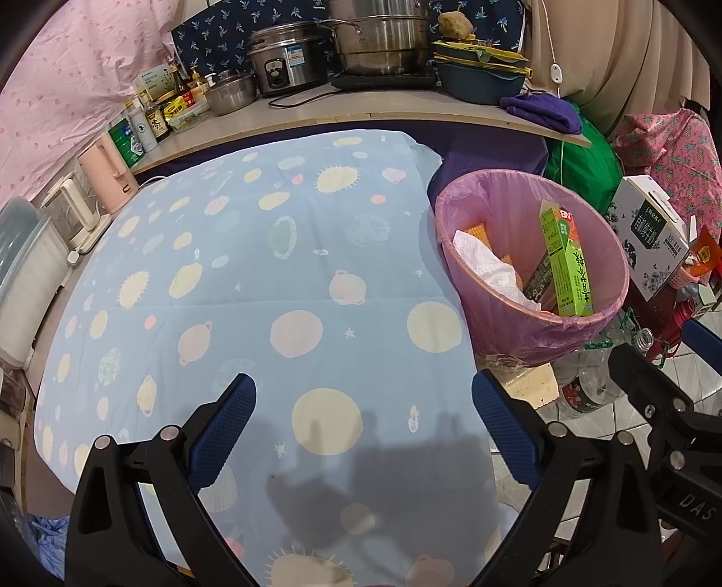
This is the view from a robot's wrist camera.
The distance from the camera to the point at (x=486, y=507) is 14.0 cm.
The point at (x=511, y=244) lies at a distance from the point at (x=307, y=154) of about 36.8 cm.
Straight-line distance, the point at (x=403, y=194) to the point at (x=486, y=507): 34.8 cm.
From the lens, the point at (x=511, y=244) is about 38.4 cm away.
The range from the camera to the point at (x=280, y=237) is 31.0 cm.
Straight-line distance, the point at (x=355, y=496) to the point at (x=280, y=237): 27.3 cm.
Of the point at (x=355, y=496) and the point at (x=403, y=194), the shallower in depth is the point at (x=355, y=496).
